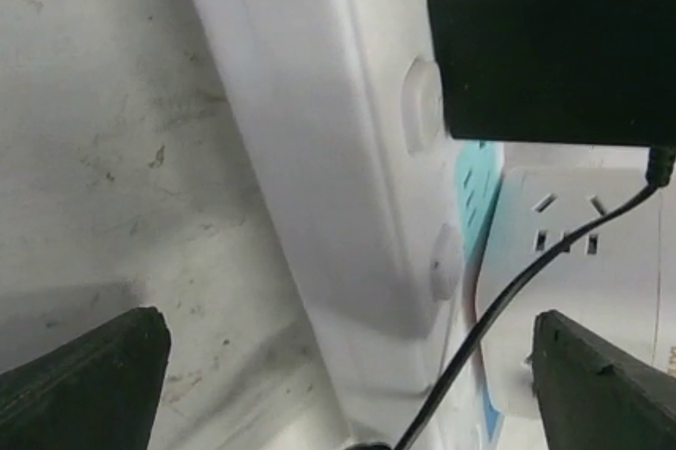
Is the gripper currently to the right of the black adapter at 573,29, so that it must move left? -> No.
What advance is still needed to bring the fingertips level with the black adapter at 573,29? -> 2.3 centimeters.
